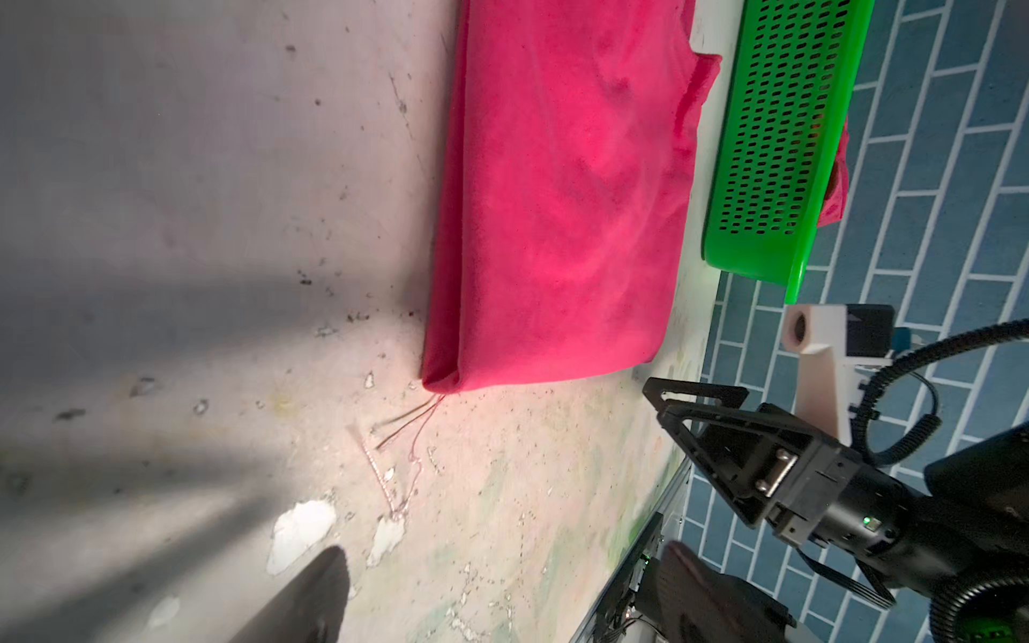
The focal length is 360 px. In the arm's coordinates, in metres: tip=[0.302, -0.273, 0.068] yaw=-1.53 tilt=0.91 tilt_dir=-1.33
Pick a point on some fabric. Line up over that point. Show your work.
Fabric: at (584, 81)
Spot straight below the gripper: (371, 472)
Gap right in the picture ≈ 0.095 m
Gap up in the picture ≈ 0.130 m
Picture right, in the arm's axes = (cos(yaw), sin(yaw)) = (cos(-1.53), sin(-1.53)) = (0.041, -0.999)
Picture up, in the arm's axes = (-sin(yaw), cos(yaw)) = (0.999, 0.041)
Move = gap right × picture right + gap up × picture up = 0.095 × (0.041, -0.999) + 0.130 × (0.999, 0.041) = (0.134, -0.090) m
Goal = tip + move = (0.302, -0.273) + (0.134, -0.090) = (0.436, -0.363) m
Length of the move = √(0.134² + (-0.090)²) = 0.161 m
Lined up before moving (within 0.02 m)? 0.161 ≥ 0.02, so no
